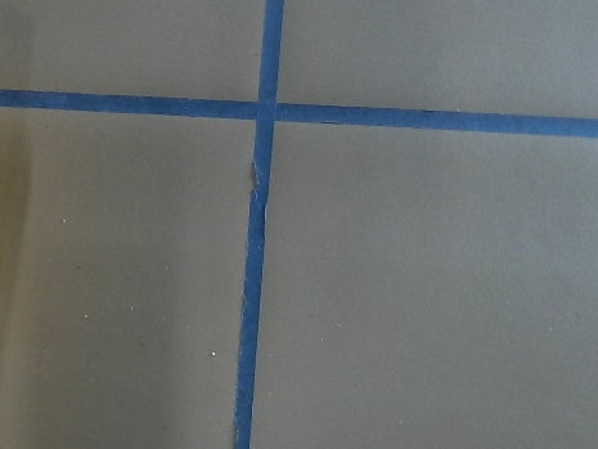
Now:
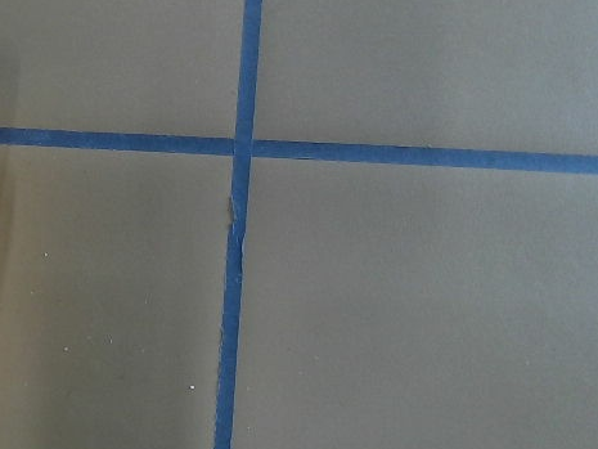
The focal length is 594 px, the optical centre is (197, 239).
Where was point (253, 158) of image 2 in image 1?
[277, 123]
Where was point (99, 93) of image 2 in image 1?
[118, 54]
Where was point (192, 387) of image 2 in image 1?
[213, 354]
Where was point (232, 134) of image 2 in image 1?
[255, 97]
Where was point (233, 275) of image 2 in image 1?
[255, 242]
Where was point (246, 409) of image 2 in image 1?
[267, 376]
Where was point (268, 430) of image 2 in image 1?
[289, 396]
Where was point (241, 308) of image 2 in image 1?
[263, 275]
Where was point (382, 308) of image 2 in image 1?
[406, 274]
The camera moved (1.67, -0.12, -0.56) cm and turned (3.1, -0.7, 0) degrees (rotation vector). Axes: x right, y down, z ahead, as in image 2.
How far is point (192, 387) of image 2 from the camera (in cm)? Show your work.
Same point in image 1: (213, 354)
Lens distortion: small
With the camera's turn undone = (213, 354) rotated by (-3.1, 0.7, 0) degrees = (221, 388)
Parallax in x = 221 - 192 = 29 px
Pixels from centre = 221 - 197 = 24 px
Depth = (focal length · move right - pixels from centre · move ahead) / parallax = (594 · 1.67 - 24 · (-0.56)) / 29 = (991.98 - (-13.44)) / 29 = 1005.42 / 29 = 34.7 cm
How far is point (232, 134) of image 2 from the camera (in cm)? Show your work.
Same point in image 1: (255, 97)
Lens distortion: small
With the camera's turn undone = (255, 97) rotated by (-3.1, 0.7, 0) degrees = (262, 130)
Parallax in x = 262 - 232 = 30 px
Pixels from centre = 262 - 197 = 65 px
Depth = (focal length · move right - pixels from centre · move ahead) / parallax = (594 · 1.67 - 65 · (-0.56)) / 30 = (991.98 - (-36.4)) / 30 = 1028.38 / 30 = 34.3 cm
